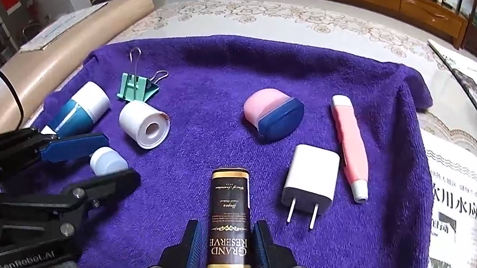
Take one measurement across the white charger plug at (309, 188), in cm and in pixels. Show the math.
Real size ≈ 3.5 cm
Endpoints: (303, 211), (321, 148)
Apparent size = √((321 − 303)² + (211 − 148)²) = 66 px
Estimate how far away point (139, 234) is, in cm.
13.4
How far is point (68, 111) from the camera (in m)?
0.169
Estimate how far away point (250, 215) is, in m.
0.132
